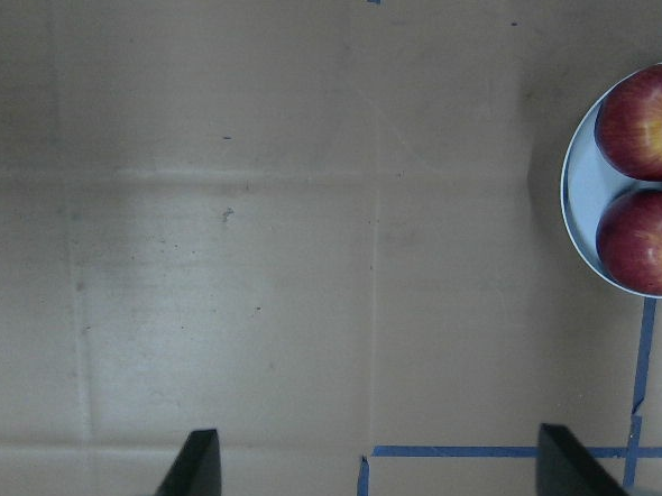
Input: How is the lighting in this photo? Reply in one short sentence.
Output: The lighting is rather dim, with a soft sheen on parts of the brown surface.
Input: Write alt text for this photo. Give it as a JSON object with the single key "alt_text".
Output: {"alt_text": "Two red apples in a pale round dish at the right edge of a brown surface marked with blue tape, with dark gripper fingers at the bottom."}
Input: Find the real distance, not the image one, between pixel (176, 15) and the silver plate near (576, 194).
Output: They're about 33.6cm apart.
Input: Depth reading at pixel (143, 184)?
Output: 41.6cm, roughly.
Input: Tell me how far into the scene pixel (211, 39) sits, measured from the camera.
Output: Close to 40.0cm.
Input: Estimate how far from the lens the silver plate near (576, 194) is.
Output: Around 40.3cm.
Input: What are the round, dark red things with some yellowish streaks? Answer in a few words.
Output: Apples
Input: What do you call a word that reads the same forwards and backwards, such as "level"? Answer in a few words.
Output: A palindrome
